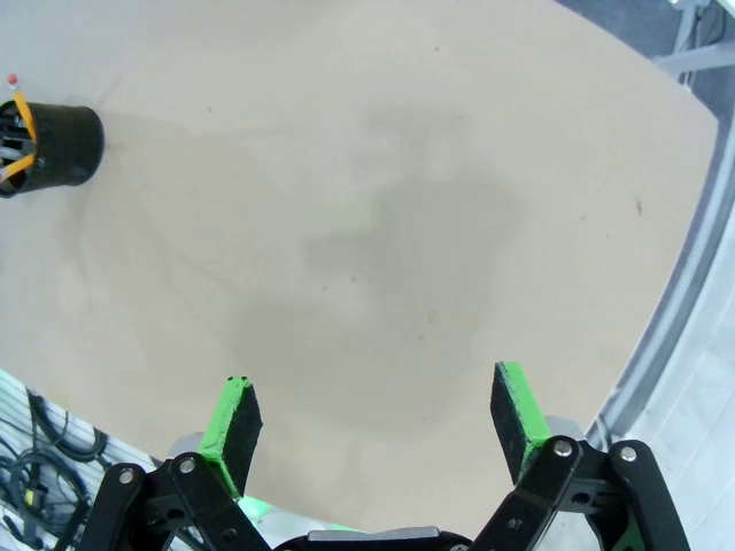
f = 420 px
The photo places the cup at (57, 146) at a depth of 25.9cm.
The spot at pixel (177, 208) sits 34.0cm from the camera.
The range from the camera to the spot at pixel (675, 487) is 93.1cm.
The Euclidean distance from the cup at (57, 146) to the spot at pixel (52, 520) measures 83.5cm.
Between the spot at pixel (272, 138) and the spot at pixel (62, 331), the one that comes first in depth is the spot at pixel (272, 138).
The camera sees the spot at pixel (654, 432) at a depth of 110.3cm.
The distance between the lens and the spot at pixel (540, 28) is 29.4cm.
